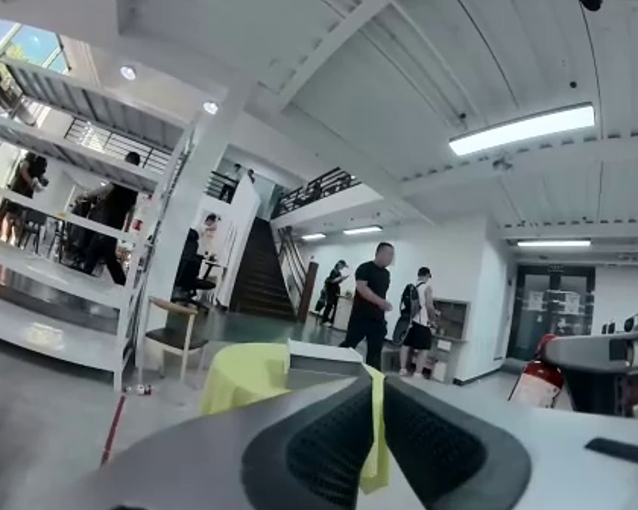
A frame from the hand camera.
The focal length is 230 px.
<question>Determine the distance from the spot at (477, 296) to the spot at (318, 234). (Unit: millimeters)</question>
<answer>I'd say 4055 millimeters.</answer>
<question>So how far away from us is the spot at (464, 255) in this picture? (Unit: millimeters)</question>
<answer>The spot at (464, 255) sits about 3222 millimeters away.</answer>
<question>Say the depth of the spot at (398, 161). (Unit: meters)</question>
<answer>Depth: 2.750 meters.</answer>
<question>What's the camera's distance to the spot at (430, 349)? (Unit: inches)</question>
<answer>Roughly 120.0 inches.</answer>
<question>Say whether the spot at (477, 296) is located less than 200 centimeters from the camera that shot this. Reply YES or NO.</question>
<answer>NO.</answer>
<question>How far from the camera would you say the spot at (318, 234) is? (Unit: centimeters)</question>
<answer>594.2 centimeters, roughly.</answer>
